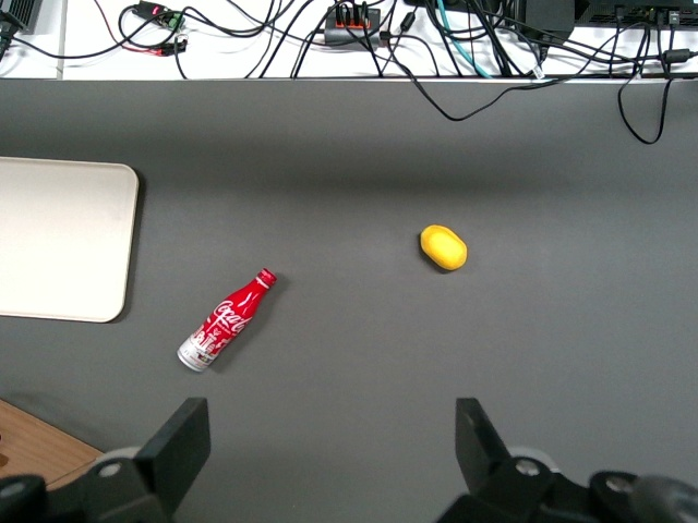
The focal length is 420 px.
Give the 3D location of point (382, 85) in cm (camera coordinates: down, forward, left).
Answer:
(-30.8, 73.0, -4.9)

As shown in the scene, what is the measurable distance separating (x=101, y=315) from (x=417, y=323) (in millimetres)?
525

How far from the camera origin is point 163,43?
2.445ft

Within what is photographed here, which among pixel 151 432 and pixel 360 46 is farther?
pixel 360 46

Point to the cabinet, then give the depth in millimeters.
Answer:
(27,435), 637 millimeters

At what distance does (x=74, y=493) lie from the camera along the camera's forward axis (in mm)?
96

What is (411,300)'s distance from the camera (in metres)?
0.692

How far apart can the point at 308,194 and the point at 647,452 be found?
690 mm

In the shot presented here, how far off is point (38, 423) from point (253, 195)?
1.674 ft

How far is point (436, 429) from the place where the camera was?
26.43 inches

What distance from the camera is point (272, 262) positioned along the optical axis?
0.702 m

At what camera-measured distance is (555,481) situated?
0.093 meters

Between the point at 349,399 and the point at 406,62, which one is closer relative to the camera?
the point at 349,399

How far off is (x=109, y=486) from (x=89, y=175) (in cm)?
77.3

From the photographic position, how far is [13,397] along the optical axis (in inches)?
27.06

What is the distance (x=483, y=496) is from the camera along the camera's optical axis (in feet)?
0.280

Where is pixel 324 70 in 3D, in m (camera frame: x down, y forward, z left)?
(-0.337, 0.735, 0.052)
